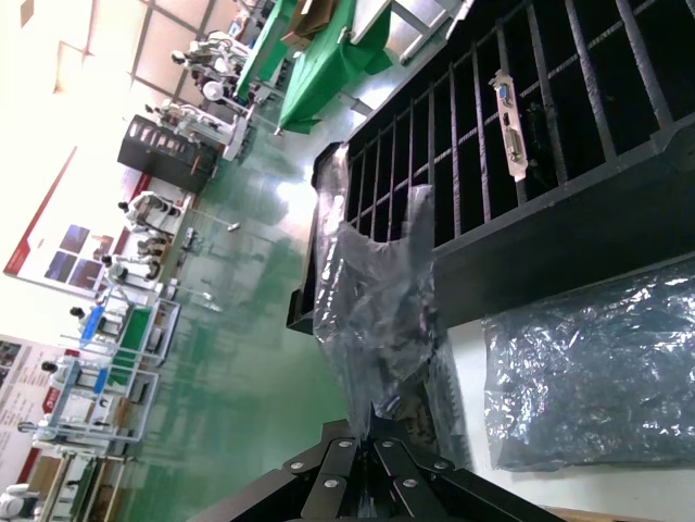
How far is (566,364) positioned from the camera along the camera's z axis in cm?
40.1

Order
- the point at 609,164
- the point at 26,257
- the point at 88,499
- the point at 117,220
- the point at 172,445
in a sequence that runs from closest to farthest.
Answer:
the point at 609,164 → the point at 172,445 → the point at 88,499 → the point at 26,257 → the point at 117,220

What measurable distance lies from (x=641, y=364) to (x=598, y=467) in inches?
3.68

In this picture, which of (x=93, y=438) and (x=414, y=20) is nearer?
(x=414, y=20)

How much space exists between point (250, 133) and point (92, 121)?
320.7 centimetres

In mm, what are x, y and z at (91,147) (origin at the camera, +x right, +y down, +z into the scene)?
(-4518, -1992, 7543)

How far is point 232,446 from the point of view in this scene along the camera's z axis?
10.182ft

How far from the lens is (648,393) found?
0.337m

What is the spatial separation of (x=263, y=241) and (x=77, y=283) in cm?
444.9

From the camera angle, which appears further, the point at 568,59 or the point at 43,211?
the point at 43,211

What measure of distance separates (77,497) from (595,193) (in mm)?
6674

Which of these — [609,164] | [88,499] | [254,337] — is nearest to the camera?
[609,164]

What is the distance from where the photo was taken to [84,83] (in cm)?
755.4

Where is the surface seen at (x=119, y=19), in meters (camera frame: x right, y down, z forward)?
(-3.627, -3.868, 6.802)

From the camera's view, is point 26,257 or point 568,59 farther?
point 26,257

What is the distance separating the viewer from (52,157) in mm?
7206

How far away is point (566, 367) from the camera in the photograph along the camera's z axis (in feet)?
1.314

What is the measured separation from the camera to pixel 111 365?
582.0cm

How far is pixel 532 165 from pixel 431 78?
0.278m

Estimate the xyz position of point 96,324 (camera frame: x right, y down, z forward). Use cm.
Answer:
(-332.7, 87.7, 565.9)

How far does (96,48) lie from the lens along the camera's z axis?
7132 mm

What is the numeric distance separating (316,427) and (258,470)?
2.261ft

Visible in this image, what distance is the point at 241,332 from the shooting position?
3859 mm
